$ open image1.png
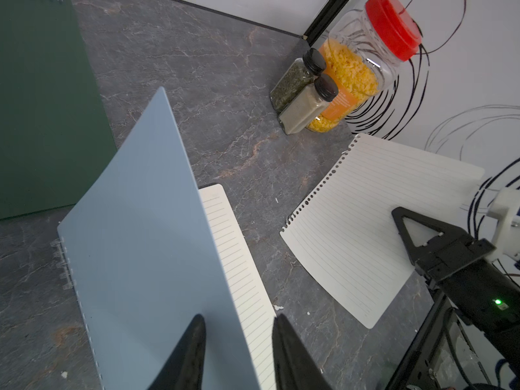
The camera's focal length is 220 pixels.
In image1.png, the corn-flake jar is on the right.
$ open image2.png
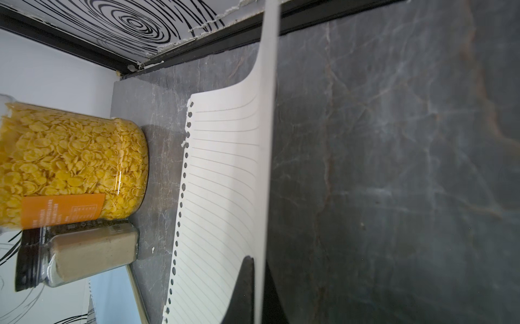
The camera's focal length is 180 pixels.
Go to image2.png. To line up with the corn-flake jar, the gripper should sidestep left.
